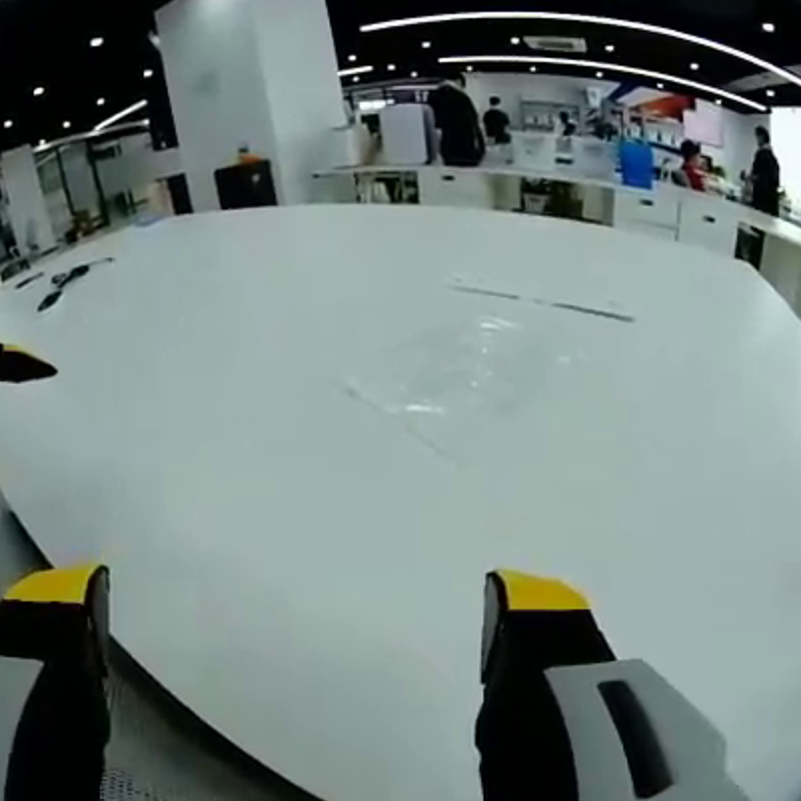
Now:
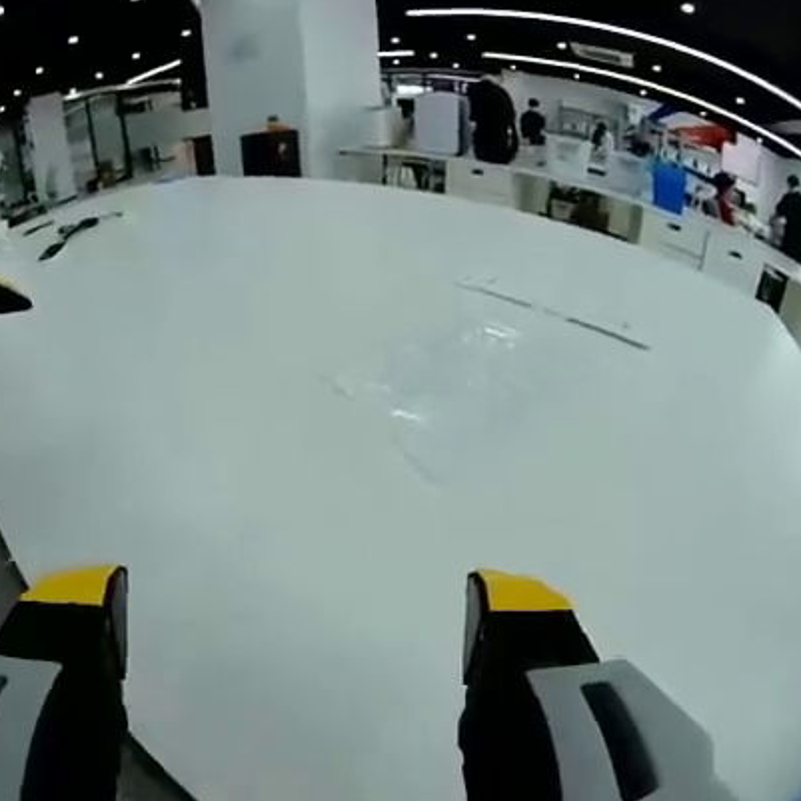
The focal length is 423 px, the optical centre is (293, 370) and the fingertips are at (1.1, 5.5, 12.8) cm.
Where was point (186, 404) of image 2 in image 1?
[212, 427]
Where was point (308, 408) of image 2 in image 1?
[326, 415]
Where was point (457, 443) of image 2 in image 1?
[468, 428]
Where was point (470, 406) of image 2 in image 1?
[475, 394]
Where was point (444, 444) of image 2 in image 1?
[455, 434]
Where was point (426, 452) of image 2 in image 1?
[439, 442]
